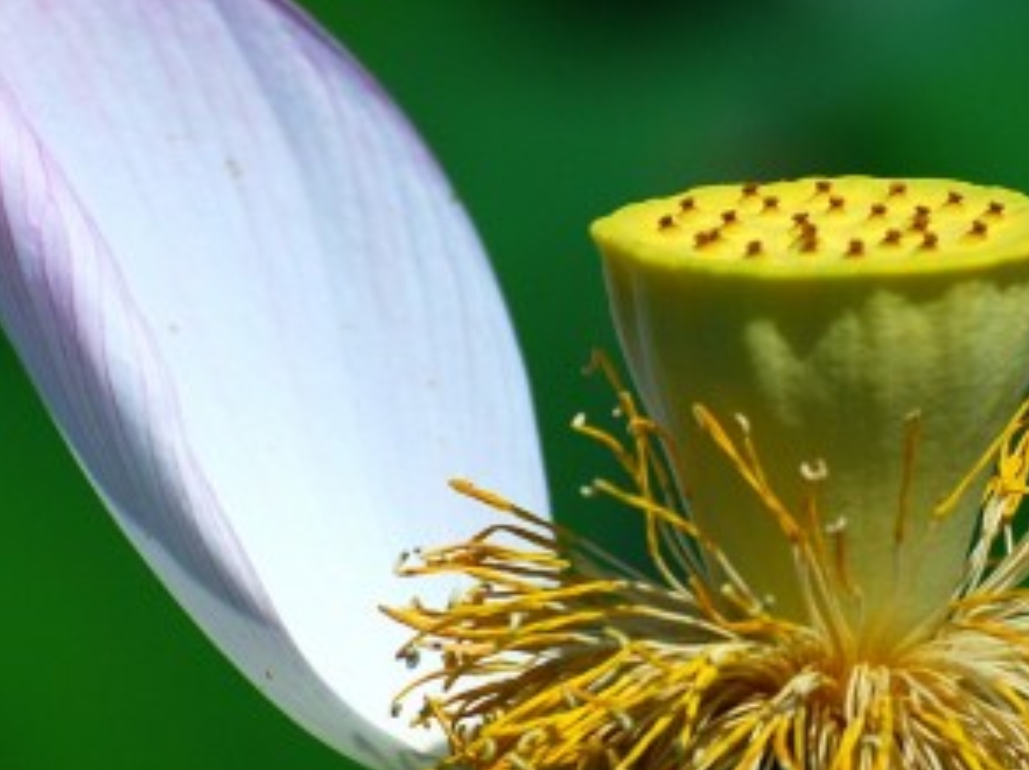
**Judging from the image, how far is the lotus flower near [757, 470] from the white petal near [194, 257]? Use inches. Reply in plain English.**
Just about 1.9 in.

